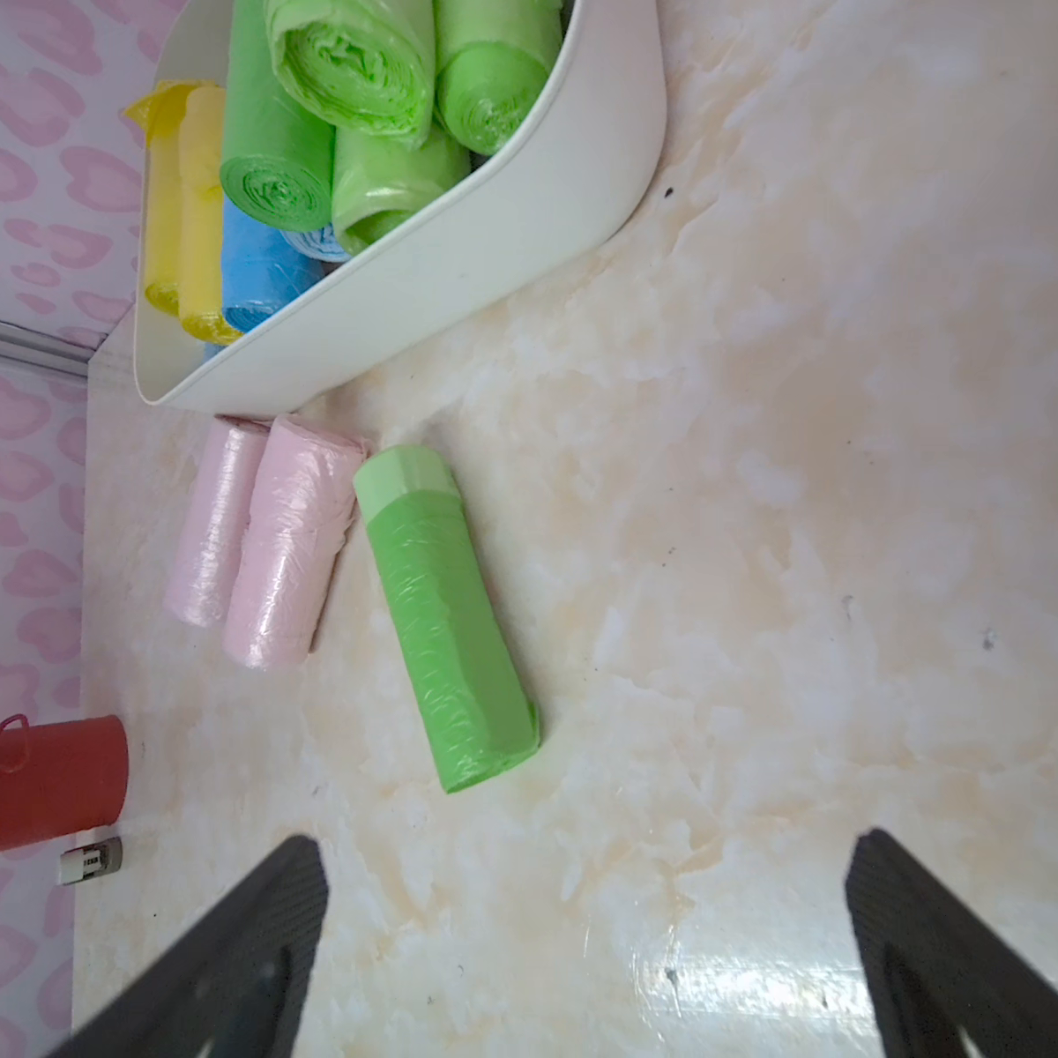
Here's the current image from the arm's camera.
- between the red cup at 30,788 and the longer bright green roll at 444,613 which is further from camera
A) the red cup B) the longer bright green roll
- A)
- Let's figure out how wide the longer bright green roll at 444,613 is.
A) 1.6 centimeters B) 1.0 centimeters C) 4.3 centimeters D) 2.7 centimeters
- C)
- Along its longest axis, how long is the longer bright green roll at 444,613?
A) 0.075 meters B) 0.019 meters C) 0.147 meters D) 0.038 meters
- C)
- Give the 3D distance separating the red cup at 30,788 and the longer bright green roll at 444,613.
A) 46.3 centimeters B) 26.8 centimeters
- A)
